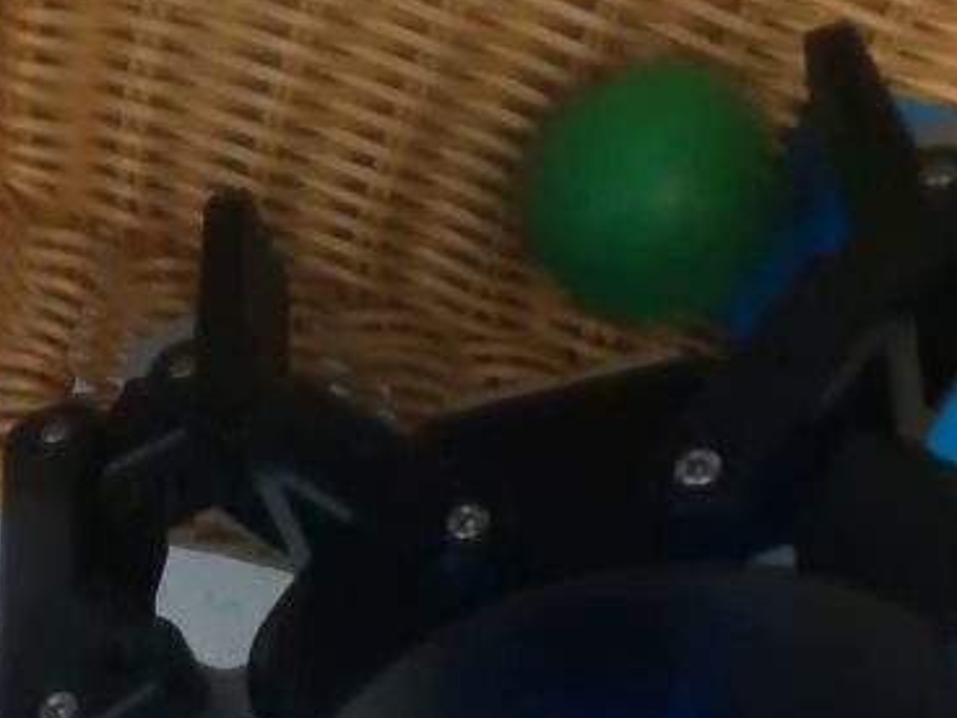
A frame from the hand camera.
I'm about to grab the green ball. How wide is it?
0.042 meters
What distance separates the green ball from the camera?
0.260 meters
